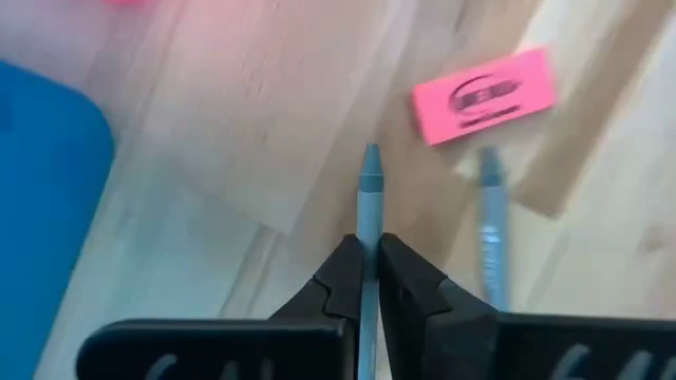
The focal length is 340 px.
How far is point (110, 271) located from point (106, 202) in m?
0.03

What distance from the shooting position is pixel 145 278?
0.424 feet

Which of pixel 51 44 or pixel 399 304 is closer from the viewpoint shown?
pixel 399 304

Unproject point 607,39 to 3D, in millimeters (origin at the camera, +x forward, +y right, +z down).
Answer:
(123, 97, -56)

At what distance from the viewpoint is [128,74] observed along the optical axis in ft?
0.39

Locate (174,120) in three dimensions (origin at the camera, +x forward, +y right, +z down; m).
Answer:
(0.121, -0.059, -0.026)

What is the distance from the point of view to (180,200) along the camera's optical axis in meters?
0.13

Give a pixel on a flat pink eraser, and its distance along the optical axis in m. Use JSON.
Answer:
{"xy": [484, 94], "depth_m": 0.115}

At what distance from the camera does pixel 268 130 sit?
0.12 m

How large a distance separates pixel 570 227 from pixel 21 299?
21.0cm

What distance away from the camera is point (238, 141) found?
0.12m

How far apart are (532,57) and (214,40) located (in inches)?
4.31

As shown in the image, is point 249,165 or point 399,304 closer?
point 399,304

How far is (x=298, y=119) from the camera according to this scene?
4.84 inches

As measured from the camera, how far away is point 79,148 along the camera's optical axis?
119 millimetres

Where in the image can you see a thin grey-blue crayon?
(369, 201)

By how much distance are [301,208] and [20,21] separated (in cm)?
11.5

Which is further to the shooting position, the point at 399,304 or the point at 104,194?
the point at 104,194

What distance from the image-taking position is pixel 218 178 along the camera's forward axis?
12.5 centimetres
